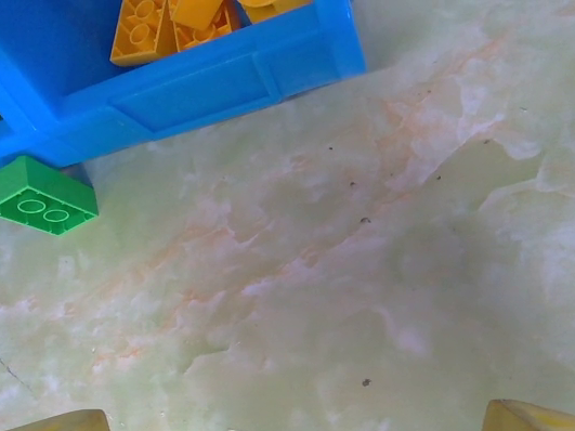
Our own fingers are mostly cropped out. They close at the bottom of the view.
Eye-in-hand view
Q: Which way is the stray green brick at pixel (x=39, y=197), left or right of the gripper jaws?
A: I'm going with left.
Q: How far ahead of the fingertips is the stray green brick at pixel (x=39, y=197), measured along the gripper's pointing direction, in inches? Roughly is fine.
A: That'd be 6 inches.
